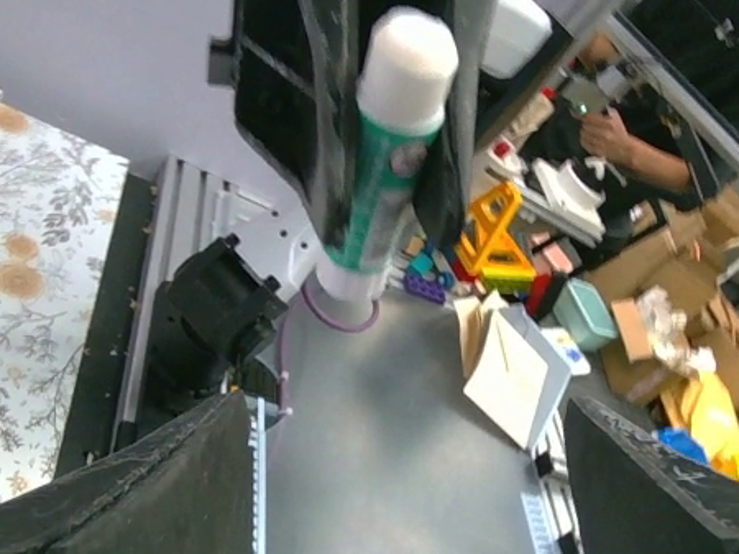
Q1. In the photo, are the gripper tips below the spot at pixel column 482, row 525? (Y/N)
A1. N.

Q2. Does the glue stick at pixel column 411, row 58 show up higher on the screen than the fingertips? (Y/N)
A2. Y.

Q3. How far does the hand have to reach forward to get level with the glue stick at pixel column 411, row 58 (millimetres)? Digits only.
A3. 44

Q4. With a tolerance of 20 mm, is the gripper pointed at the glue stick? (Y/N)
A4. N.

